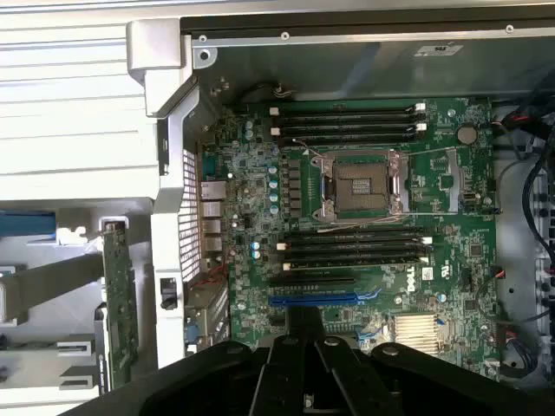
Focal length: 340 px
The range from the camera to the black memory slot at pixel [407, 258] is 34.8 centimetres.
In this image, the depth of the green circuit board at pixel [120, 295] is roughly 32.1 centimetres.
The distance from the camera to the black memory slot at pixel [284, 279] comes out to 35.6 centimetres.
